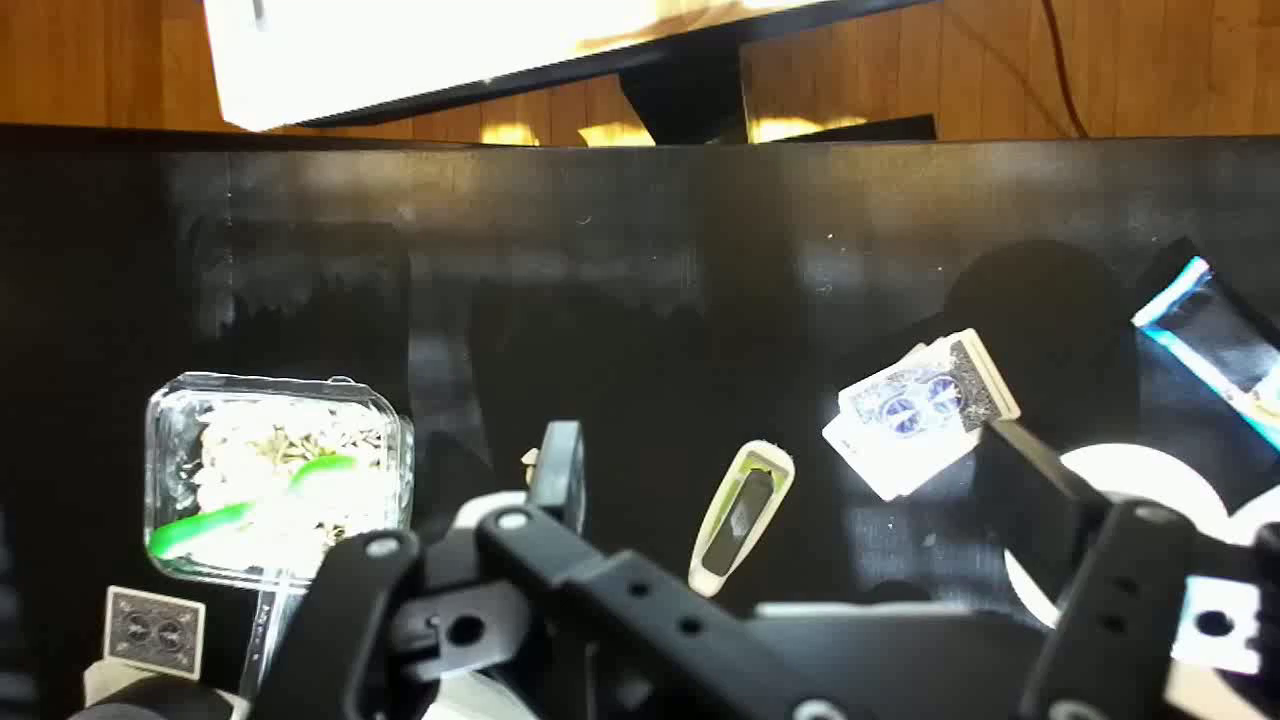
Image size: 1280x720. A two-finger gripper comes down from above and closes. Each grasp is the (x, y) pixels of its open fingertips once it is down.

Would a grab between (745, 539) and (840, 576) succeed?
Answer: No

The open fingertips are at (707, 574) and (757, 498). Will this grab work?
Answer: No

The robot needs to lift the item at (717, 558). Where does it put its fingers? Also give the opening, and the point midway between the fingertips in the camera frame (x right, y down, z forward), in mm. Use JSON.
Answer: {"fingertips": [[704, 504], [778, 542]], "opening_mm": 53, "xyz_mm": [63, 103, 476]}

